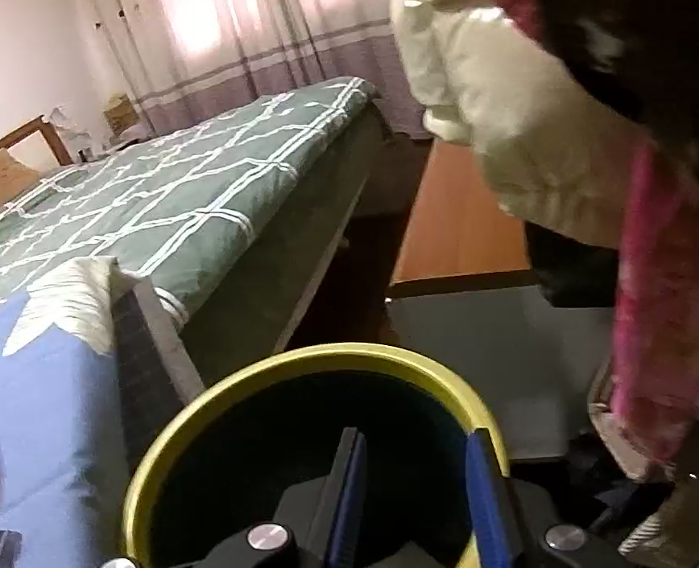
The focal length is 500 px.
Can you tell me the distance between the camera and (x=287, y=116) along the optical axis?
5.571 feet

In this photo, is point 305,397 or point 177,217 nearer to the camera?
point 305,397

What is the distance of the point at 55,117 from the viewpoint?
9.045 ft

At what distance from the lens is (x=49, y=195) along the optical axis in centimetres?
228.4

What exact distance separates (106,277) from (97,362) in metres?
0.157

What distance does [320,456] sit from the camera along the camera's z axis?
360 mm

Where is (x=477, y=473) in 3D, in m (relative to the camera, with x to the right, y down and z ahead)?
(0.026, 0.039, 0.094)

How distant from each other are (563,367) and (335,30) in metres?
2.640

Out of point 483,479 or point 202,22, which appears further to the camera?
point 202,22

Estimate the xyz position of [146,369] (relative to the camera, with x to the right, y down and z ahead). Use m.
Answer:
(-0.252, 0.100, 0.568)

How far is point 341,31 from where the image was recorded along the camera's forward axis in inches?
104.87

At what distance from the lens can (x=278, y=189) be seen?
3.961 ft

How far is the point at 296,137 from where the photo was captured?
4.689ft

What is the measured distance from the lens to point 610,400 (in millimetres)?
270

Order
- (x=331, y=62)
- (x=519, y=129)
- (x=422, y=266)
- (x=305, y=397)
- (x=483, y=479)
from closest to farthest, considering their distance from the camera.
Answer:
(x=483, y=479), (x=519, y=129), (x=305, y=397), (x=422, y=266), (x=331, y=62)

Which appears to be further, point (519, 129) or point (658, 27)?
point (519, 129)

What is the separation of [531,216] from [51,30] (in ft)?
12.309

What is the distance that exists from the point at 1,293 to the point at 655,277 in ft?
5.314

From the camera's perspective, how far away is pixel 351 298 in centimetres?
183.8

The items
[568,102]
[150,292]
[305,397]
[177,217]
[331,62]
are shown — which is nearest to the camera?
[568,102]

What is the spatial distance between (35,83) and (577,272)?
350.7cm

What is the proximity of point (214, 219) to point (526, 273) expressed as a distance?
69.4 centimetres

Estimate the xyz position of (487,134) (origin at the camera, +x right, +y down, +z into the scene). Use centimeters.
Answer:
(6.2, -7.0, 21.7)
